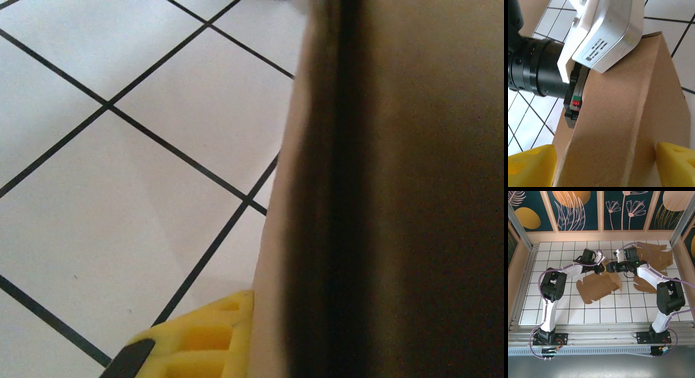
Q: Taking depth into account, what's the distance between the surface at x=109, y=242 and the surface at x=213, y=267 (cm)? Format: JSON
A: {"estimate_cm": 5.2}
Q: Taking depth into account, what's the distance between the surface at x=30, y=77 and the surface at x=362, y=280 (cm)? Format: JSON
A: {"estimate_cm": 21.6}
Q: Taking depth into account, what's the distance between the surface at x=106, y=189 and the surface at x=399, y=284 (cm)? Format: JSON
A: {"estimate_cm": 15.5}
